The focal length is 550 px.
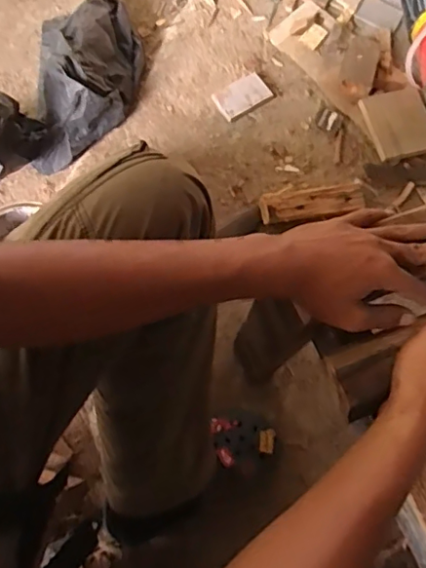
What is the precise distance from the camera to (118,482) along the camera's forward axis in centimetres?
64.3

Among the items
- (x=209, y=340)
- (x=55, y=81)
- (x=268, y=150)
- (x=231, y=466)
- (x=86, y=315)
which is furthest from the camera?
(x=268, y=150)

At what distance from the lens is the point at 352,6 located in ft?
3.463

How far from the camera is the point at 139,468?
0.636m

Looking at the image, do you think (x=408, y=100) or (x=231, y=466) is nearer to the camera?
(x=231, y=466)

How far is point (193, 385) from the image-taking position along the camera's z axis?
60.4cm

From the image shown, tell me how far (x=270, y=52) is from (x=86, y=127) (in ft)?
1.294

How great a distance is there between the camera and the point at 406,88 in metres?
1.008

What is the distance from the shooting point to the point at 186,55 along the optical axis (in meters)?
0.992

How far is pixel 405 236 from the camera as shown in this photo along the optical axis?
482mm

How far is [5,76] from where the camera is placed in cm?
96.6

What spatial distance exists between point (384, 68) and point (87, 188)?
76.6 centimetres

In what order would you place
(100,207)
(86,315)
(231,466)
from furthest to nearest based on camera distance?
(231,466) > (100,207) > (86,315)

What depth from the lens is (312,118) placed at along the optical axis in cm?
98.1

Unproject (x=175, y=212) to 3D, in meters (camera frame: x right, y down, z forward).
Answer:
(-0.032, -0.062, 0.460)

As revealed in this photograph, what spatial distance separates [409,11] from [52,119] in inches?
27.93

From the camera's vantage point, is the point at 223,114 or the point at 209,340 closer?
the point at 209,340

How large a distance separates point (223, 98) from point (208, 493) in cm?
64.2

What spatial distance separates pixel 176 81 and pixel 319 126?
0.904 feet

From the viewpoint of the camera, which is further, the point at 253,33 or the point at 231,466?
the point at 253,33

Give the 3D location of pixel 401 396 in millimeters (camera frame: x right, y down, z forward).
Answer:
(141, 82, 430)

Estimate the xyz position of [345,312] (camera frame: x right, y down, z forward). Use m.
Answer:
(0.104, 0.021, 0.442)

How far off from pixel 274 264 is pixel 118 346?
17.6 cm
